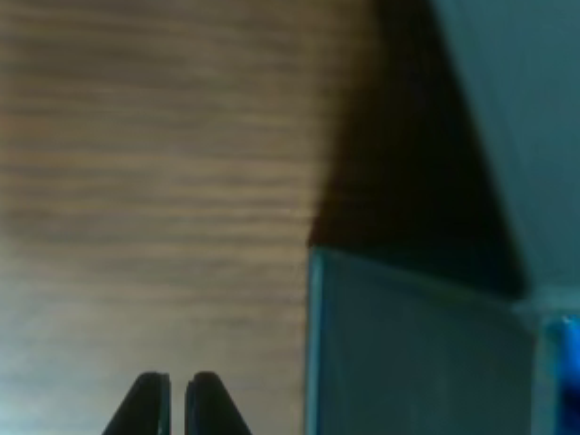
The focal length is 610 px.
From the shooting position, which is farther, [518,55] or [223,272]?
[223,272]

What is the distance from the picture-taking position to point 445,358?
0.126m

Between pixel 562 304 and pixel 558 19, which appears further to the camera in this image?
pixel 558 19

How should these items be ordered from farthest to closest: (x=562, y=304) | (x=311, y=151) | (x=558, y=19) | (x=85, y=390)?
(x=311, y=151) → (x=85, y=390) → (x=558, y=19) → (x=562, y=304)

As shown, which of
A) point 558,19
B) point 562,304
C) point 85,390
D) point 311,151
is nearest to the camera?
point 562,304

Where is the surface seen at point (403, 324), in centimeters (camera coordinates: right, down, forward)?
(2.3, 2.3, 13.9)

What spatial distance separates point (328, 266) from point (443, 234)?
43 millimetres

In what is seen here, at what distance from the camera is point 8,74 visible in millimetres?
138

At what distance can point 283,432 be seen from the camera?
0.597 feet

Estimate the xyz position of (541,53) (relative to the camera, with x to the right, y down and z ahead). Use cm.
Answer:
(4.6, -3.1, 12.5)

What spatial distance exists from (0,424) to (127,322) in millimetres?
41

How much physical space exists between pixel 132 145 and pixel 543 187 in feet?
0.304

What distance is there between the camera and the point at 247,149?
167 millimetres

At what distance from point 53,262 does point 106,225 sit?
0.65 inches

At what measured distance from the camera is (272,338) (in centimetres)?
17.7

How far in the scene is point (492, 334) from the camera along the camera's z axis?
115 millimetres

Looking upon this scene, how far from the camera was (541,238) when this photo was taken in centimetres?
11.0

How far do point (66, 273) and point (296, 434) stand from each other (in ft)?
0.271

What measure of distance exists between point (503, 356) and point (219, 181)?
82mm

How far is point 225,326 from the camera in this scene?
0.558ft

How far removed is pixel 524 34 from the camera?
125 mm

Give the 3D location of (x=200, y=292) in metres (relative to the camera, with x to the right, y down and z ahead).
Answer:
(-0.025, 0.020, 0.166)

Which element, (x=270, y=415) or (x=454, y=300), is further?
(x=270, y=415)
